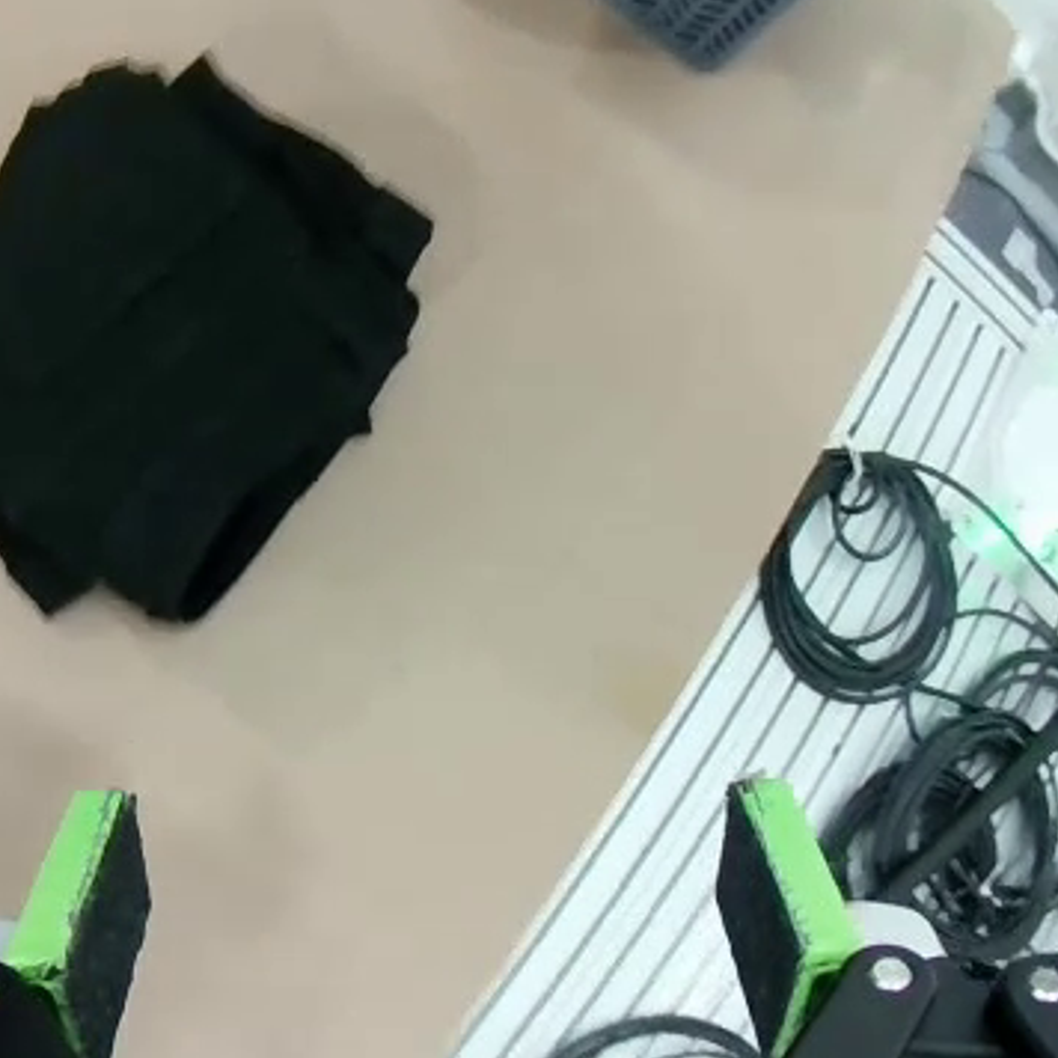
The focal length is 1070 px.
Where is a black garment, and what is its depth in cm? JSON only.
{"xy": [170, 316], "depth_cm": 44.0}
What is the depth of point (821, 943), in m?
0.099
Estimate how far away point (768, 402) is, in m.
0.587
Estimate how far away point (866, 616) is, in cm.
73.1
